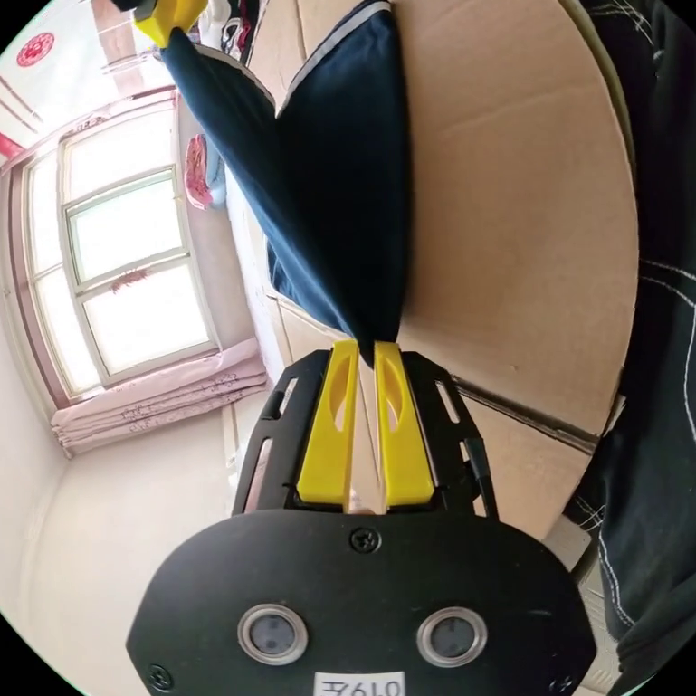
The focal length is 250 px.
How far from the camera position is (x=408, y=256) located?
22.7cm

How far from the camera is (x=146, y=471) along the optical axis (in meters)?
2.144

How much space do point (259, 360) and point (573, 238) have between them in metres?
3.103

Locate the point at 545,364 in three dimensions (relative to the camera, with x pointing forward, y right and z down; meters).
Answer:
(0.144, 0.136, 0.012)

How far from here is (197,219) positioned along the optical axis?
2.252m

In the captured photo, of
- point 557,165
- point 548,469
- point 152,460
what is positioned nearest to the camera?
point 557,165

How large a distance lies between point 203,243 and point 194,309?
0.820 m

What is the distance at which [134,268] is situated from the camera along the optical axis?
2.265m

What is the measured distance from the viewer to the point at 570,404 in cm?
13.3

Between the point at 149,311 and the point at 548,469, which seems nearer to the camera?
the point at 548,469

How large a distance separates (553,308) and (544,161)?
0.089m

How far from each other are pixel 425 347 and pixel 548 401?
0.420 ft

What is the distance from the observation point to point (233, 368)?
9.541ft

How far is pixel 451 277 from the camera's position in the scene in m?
0.193

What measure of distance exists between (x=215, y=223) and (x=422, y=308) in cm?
287.8

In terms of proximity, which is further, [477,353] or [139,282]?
[139,282]

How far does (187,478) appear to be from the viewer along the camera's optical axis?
2.074m

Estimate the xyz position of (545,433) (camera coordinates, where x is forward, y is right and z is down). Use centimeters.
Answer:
(15.0, 14.7, 6.5)

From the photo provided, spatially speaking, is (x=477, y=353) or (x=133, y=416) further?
(x=133, y=416)

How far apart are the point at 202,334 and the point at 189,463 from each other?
1540mm

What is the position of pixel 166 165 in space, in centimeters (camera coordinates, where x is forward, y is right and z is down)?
(197.6, -204.9, -201.8)

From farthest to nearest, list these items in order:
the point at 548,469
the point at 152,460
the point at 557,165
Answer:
the point at 152,460
the point at 548,469
the point at 557,165

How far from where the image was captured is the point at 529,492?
17.2cm
